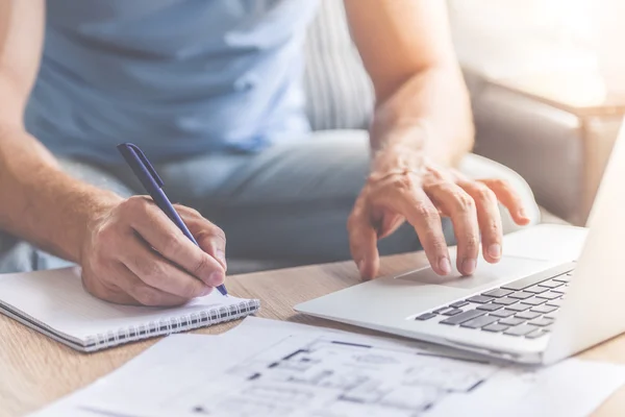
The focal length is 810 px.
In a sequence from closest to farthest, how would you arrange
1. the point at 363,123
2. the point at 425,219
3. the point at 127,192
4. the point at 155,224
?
1. the point at 155,224
2. the point at 425,219
3. the point at 127,192
4. the point at 363,123

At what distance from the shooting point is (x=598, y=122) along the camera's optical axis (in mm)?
1899

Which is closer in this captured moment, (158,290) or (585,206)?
(158,290)

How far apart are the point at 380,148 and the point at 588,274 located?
2.37ft

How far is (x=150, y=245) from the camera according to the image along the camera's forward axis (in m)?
0.69

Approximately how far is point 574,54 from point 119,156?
127 cm

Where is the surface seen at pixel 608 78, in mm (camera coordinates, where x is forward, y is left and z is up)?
(1995, -727, 318)

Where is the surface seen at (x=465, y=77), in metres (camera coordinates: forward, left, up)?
(1.77, -0.33, 0.28)

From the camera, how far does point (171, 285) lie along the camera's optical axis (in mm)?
671

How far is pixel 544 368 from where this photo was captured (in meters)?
0.54

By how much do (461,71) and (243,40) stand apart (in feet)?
1.80

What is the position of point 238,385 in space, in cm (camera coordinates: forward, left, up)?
(52, 5, -11)

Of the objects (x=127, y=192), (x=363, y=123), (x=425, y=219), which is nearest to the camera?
(x=425, y=219)

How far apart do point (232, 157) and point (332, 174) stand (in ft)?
0.58

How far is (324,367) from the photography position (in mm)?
541

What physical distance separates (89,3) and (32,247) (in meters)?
0.43

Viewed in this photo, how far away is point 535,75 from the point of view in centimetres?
197

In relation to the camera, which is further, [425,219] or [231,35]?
[231,35]

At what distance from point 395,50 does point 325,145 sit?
20cm

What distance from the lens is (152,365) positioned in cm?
56

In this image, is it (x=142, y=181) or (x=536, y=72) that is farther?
(x=536, y=72)

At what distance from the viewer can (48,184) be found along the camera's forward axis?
37.7 inches

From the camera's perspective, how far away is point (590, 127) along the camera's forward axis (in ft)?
6.20
